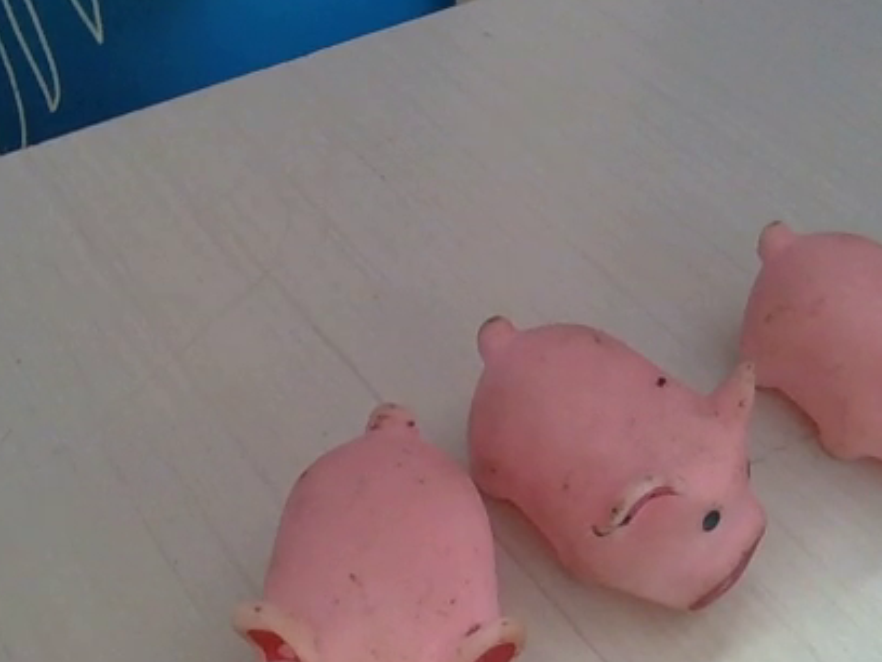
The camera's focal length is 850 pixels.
I'm about to grab the small pink plastic toy at pixel (x=623, y=464). How wide is it? (Unit: cm)
Around 4 cm, I'd say.
